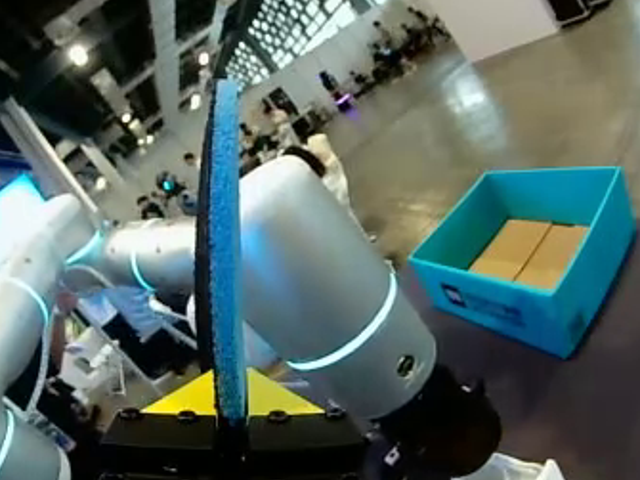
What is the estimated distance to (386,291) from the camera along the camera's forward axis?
26.4cm

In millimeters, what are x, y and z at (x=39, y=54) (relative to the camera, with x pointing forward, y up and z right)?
(4593, 2906, -4196)

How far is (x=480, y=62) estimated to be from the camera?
5.52 m

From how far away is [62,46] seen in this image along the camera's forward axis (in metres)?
4.76

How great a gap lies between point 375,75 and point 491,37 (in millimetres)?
2557

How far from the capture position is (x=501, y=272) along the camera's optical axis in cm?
79.0

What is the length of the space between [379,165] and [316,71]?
3152 mm

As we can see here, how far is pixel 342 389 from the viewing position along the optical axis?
264 mm

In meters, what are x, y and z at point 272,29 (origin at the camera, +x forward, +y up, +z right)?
(6.823, 3.955, -0.756)

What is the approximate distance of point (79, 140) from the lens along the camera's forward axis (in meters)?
6.14

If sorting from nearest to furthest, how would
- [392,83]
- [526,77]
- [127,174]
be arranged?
[526,77], [127,174], [392,83]

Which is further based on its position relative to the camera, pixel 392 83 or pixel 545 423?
pixel 392 83

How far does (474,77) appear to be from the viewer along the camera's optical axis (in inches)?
200.60

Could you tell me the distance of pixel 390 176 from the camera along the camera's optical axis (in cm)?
425.2

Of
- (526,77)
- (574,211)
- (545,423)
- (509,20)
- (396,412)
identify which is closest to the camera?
(396,412)

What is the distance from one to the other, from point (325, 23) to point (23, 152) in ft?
19.08

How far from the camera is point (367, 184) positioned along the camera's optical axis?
14.767ft

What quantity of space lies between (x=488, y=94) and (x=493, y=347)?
4.41m

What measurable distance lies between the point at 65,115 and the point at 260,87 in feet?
12.06

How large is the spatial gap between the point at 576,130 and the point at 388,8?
525.8 cm

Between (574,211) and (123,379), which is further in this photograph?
(123,379)

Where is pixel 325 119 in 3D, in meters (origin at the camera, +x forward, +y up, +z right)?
(7.037, 2.152, 0.150)

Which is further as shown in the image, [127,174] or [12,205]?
[127,174]
